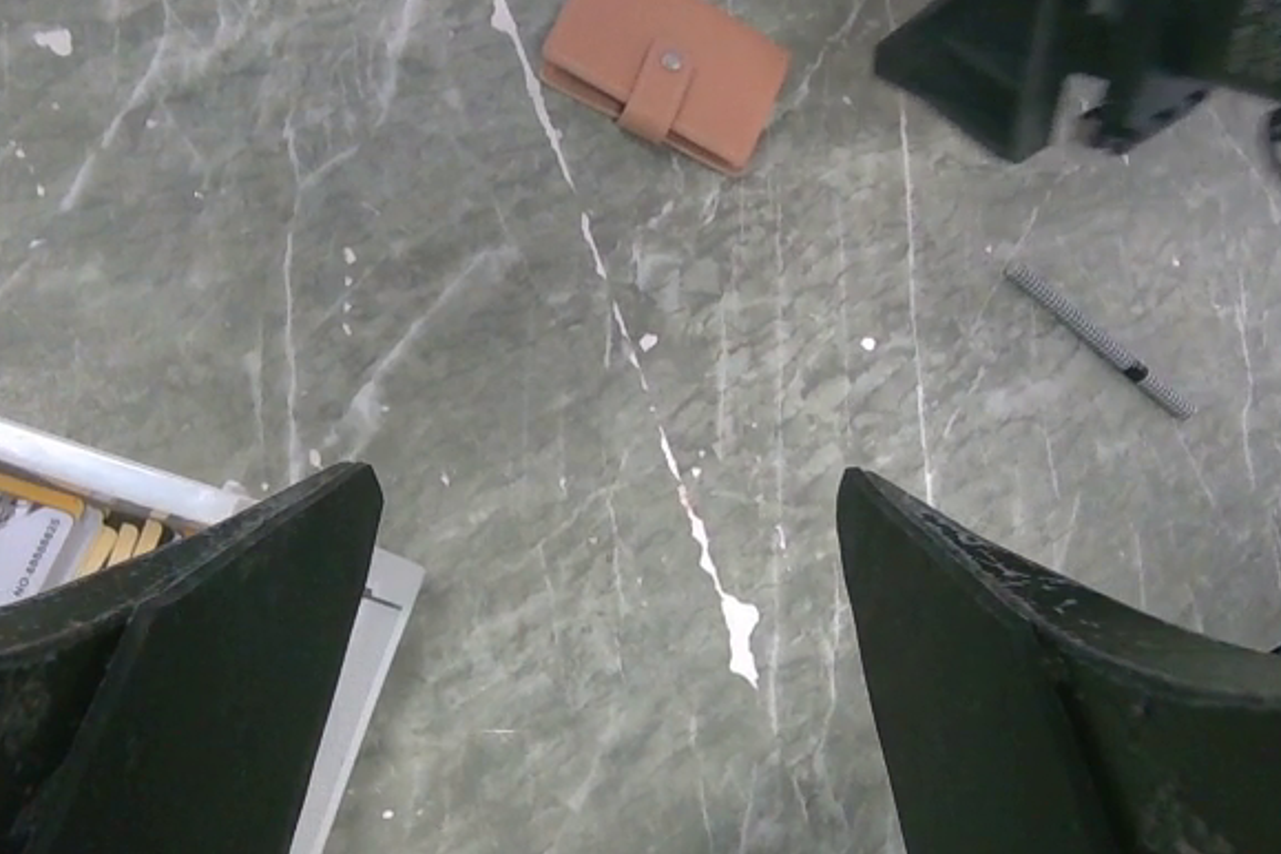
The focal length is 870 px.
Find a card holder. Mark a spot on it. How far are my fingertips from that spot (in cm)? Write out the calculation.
Where the fingertips would meet: at (646, 491), depth ≈ 14.9 cm
Card holder: at (653, 56), depth ≈ 38.5 cm
Forward = object depth - fingertip depth = 38.5 - 14.9 = 23.6 cm
Right of the fingertips ≈ 0.5 cm
Down from the fingertips ≈ -16.3 cm
Straight-line distance = √(forward² + right² + down²) = √(23.6² + 0.5² + (-16.3)²) = 28.7 cm
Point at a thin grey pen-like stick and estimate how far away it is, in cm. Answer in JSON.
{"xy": [1018, 275], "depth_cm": 45.0}
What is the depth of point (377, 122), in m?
0.363
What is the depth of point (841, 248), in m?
0.423
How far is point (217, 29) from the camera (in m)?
0.350
